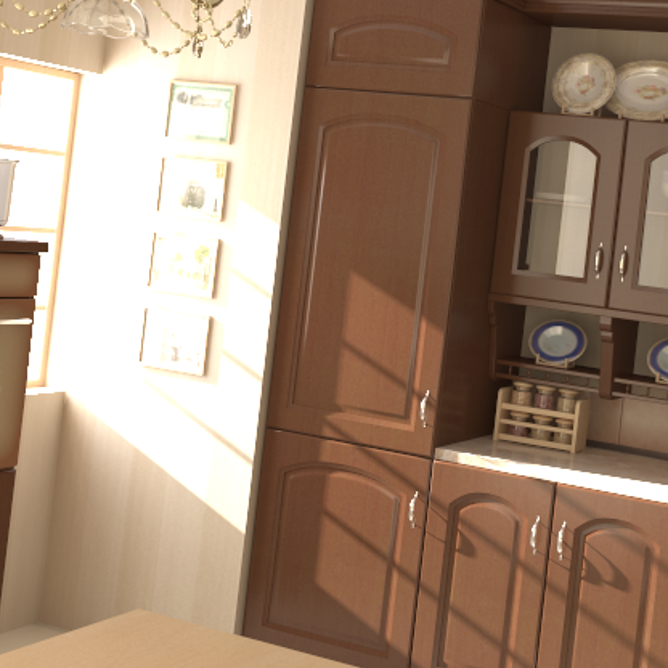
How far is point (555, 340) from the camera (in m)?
4.68
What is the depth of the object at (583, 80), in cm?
467.0
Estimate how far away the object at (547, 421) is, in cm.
467.8
